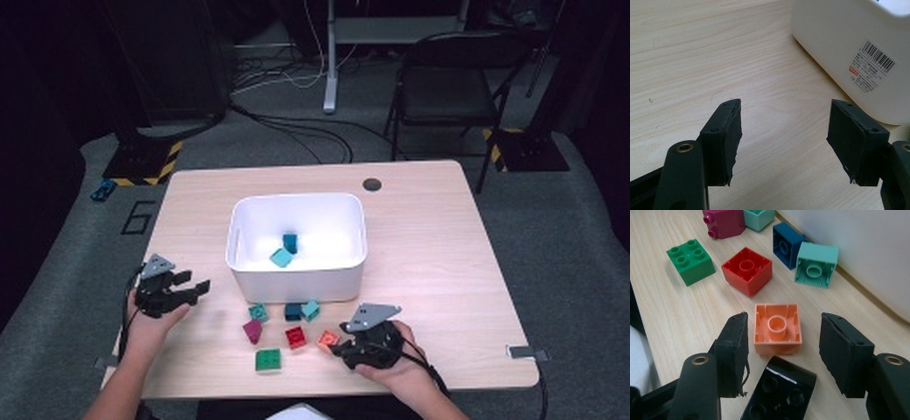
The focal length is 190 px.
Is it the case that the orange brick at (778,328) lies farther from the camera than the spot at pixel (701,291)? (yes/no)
no
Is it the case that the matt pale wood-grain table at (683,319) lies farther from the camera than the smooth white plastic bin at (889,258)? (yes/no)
yes
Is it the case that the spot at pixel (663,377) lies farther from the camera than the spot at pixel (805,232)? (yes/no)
no
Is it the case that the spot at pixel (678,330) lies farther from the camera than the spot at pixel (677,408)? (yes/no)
yes
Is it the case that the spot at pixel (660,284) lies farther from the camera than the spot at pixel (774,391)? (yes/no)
yes
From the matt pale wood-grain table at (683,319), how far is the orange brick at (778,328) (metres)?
0.083 m
